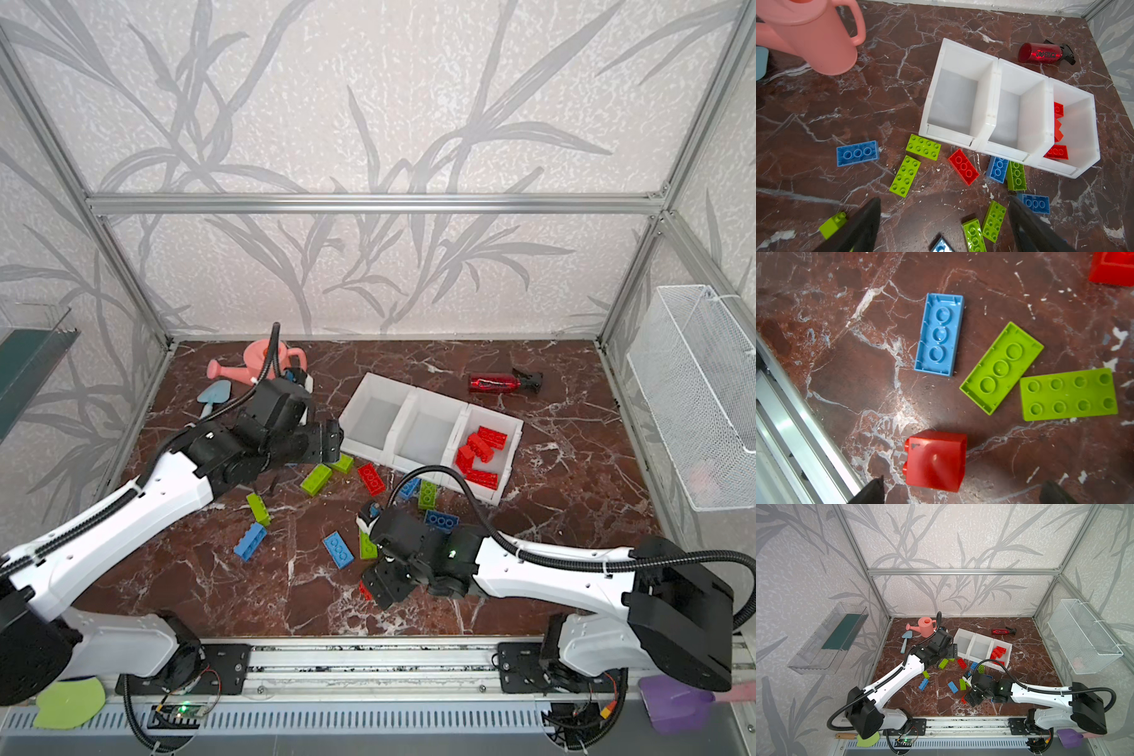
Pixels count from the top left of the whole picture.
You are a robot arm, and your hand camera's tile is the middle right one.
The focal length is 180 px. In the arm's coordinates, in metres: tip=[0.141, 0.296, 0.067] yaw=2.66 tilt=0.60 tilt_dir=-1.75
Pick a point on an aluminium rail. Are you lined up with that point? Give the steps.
Aluminium rail: at (779, 404)
Spot straight below the gripper: (971, 456)
Offset right in the picture ≈ -0.205 m
Offset up in the picture ≈ 0.042 m
Picture right, in the arm's axes = (cos(yaw), sin(yaw)) = (cos(2.66), sin(2.66)) = (-0.886, 0.463)
Picture up, in the arm's axes = (-sin(yaw), cos(yaw)) = (-0.463, -0.886)
Move = offset right × picture right + offset up × picture up = -0.205 × (-0.886, 0.463) + 0.042 × (-0.463, -0.886) = (0.162, -0.132) m
Goal = tip + move = (0.141, 0.296) + (0.162, -0.132) = (0.303, 0.164) m
Distance to move = √(0.162² + (-0.132)²) = 0.209 m
Lined up (within 0.02 m)? 0.209 ≥ 0.02, so no
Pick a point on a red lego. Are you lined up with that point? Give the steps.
Red lego: at (936, 462)
Spot straight below the gripper: (971, 456)
Offset right in the picture ≈ -0.021 m
Offset up in the picture ≈ 0.003 m
Picture right, in the arm's axes = (cos(yaw), sin(yaw)) = (cos(2.66), sin(2.66)) = (-0.886, 0.463)
Picture up, in the arm's axes = (-sin(yaw), cos(yaw)) = (-0.463, -0.886)
Move = offset right × picture right + offset up × picture up = -0.021 × (-0.886, 0.463) + 0.003 × (-0.463, -0.886) = (0.017, -0.012) m
Goal = tip + move = (0.141, 0.296) + (0.017, -0.012) = (0.158, 0.284) m
Distance to move = √(0.017² + (-0.012)²) = 0.021 m
Lined up (within 0.02 m)? 0.021 ≥ 0.02, so no
